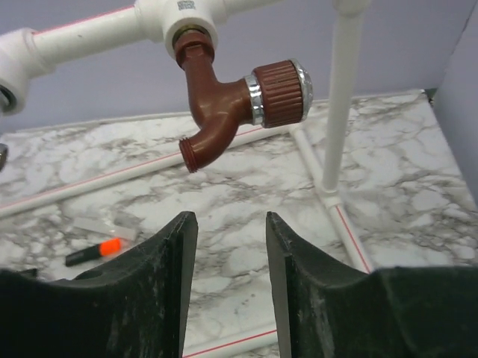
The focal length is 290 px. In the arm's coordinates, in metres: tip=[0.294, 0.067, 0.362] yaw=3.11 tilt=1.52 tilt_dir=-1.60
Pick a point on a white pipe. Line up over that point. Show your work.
White pipe: pixel (101, 33)
Spot straight below the gripper: (279, 336)
Offset right in the image ≈ -0.087 m
Offset up in the image ≈ 0.138 m
Image right, in the arm's axes = (cos(yaw), sin(yaw)) = (cos(3.11), sin(3.11)) = (-1.000, 0.032)
Image up, in the arm's axes = (-sin(yaw), cos(yaw)) = (-0.032, -1.000)
Move = offset right × image right + offset up × image up = -0.087 × (-1.000, 0.032) + 0.138 × (-0.032, -1.000) = (0.083, -0.141) m
Goal = tip + move = (0.294, 0.067) + (0.083, -0.141) = (0.377, -0.074) m
Length of the move = √(0.083² + (-0.141)²) = 0.164 m
Already lined up (within 0.02 m)? 0.164 ≥ 0.02, so no
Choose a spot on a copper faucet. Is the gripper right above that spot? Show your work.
Copper faucet: pixel (272, 97)
Spot straight below the gripper: (279, 336)
Offset right in the image ≈ 0.029 m (measured in the arm's xy plane; from this camera angle, the point appears left of the landing spot)
Offset up in the image ≈ 0.058 m
Image right, in the arm's axes = (cos(yaw), sin(yaw)) = (cos(3.11), sin(3.11)) = (-1.000, 0.032)
Image up, in the arm's axes = (-sin(yaw), cos(yaw)) = (-0.032, -1.000)
Move = offset right × image right + offset up × image up = 0.029 × (-1.000, 0.032) + 0.058 × (-0.032, -1.000) = (-0.031, -0.057) m
Goal = tip + move = (0.294, 0.067) + (-0.031, -0.057) = (0.263, 0.010) m
Length of the move = √((-0.031)² + (-0.057)²) = 0.065 m
Lined up (within 0.02 m)? 0.065 ≥ 0.02, so no
